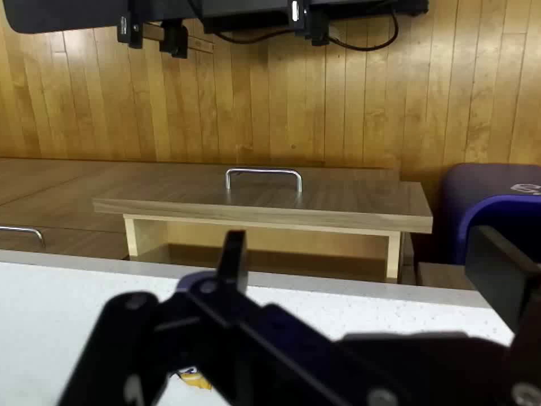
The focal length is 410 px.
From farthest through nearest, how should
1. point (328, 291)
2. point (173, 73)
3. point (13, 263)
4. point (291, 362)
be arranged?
1. point (173, 73)
2. point (13, 263)
3. point (328, 291)
4. point (291, 362)

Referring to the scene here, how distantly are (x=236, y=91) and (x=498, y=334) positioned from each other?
1.055 meters

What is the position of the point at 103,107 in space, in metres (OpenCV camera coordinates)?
(-0.568, -0.327, 1.426)

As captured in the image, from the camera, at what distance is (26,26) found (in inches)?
20.24

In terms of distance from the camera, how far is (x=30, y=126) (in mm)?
1522

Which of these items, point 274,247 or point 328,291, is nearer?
point 328,291

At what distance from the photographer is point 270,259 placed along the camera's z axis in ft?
2.032

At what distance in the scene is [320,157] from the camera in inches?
50.80

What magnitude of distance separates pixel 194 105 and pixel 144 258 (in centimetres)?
84.6

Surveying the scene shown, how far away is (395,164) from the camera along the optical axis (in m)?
1.238

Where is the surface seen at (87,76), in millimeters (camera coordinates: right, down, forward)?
(-615, -425, 1406)

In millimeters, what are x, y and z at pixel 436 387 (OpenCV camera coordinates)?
(33, 37, 82)

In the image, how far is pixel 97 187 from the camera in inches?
41.19

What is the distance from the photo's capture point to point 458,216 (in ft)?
2.576

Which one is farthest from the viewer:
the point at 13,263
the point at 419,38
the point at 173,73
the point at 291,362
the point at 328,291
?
the point at 173,73

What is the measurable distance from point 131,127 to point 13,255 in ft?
3.040

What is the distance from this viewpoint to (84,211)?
855mm

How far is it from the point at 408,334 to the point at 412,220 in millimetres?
124

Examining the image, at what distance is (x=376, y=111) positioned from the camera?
3.961 feet

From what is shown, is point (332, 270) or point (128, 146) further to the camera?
point (128, 146)

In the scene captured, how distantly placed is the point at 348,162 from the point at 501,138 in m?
0.427

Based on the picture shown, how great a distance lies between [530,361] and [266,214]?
1.408 ft
